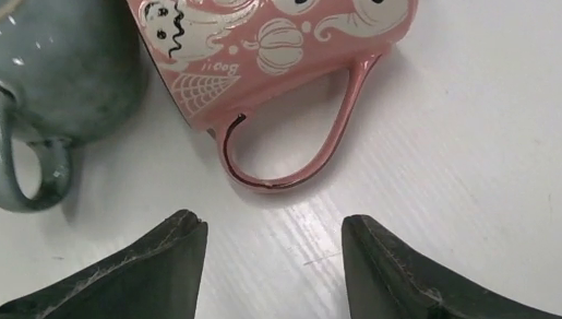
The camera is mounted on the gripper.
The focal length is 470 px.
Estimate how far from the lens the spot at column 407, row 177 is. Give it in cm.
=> The depth is 23 cm.
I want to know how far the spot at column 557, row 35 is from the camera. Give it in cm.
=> Depth: 25 cm.
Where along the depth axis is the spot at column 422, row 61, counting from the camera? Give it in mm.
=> The depth is 256 mm.
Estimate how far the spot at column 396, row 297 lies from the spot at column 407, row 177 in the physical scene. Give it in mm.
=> The distance is about 153 mm.
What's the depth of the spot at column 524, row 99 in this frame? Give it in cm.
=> 24 cm.
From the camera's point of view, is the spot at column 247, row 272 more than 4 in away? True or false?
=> True
